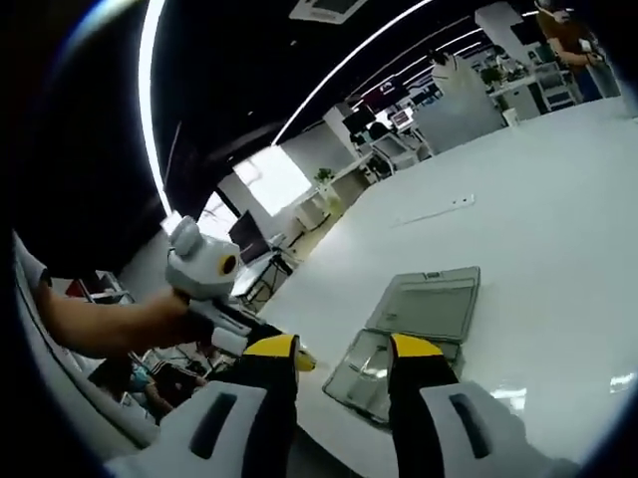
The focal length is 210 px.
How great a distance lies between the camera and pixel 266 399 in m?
0.056

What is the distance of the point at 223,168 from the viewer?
4131mm

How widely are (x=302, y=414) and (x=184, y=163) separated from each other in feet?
3.260

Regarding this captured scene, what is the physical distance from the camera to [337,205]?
4092 millimetres

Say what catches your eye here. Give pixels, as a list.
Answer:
- person (568, 35)

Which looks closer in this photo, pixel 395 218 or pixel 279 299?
pixel 395 218

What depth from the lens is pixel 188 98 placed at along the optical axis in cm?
170.0

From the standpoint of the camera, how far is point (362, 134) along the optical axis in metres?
3.641

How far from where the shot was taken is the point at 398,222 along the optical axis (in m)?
0.646

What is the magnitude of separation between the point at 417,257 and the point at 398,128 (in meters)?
2.809

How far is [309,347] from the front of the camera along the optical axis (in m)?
0.419

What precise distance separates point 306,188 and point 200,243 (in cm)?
528.4

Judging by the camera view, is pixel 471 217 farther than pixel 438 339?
Yes

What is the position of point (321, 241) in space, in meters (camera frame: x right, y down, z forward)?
(-0.070, -0.002, 1.039)

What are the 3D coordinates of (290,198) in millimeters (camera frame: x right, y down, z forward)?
(-1108, -1064, 5021)

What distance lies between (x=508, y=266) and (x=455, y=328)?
5.64 inches

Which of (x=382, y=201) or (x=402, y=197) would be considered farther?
(x=382, y=201)

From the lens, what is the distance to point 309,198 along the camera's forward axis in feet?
15.061
